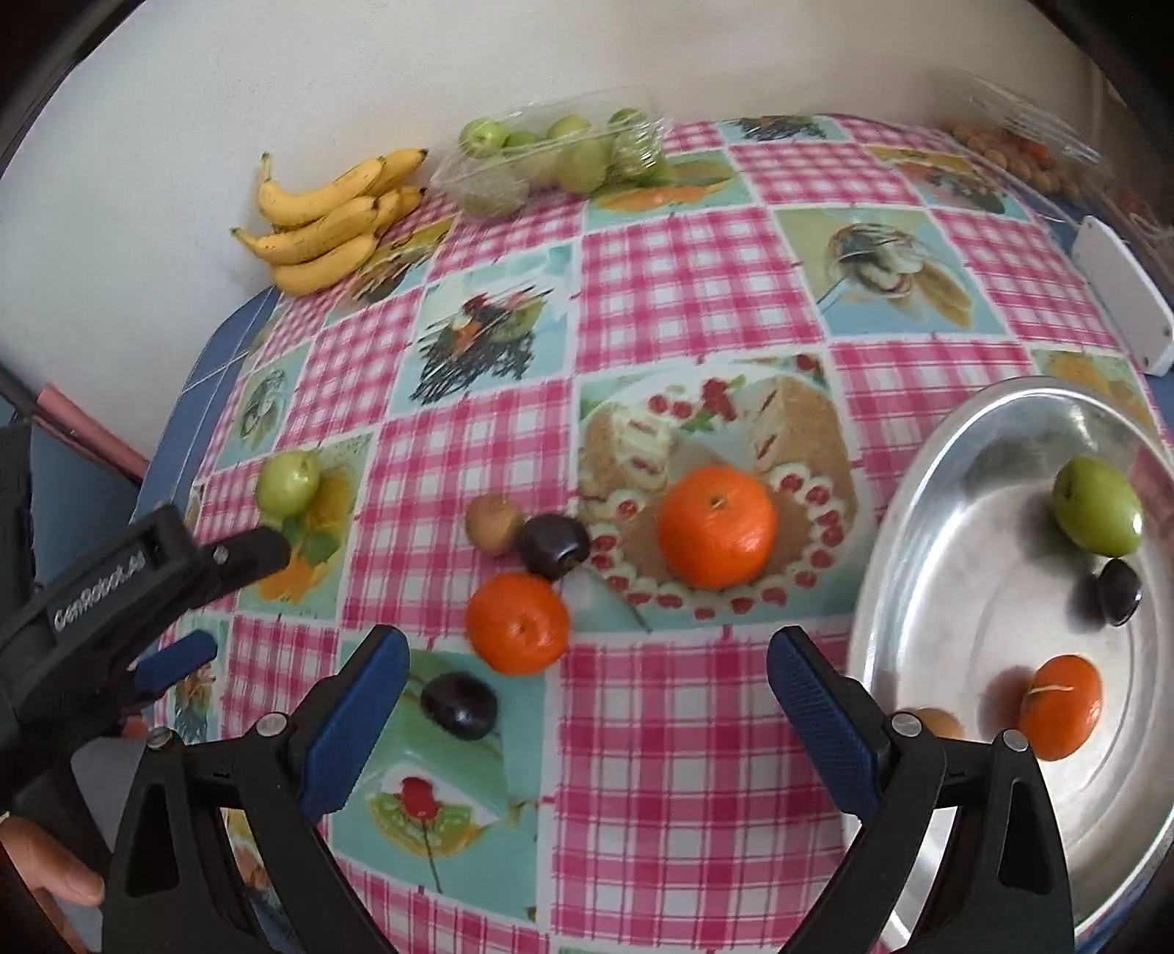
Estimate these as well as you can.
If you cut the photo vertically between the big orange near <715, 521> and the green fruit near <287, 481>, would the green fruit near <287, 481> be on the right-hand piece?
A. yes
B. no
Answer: B. no
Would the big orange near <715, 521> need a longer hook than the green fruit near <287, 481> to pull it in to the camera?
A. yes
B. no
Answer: B. no
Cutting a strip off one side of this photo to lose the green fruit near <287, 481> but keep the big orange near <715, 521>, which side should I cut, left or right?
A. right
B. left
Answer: B. left
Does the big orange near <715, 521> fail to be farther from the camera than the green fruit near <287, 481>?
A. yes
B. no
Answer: A. yes
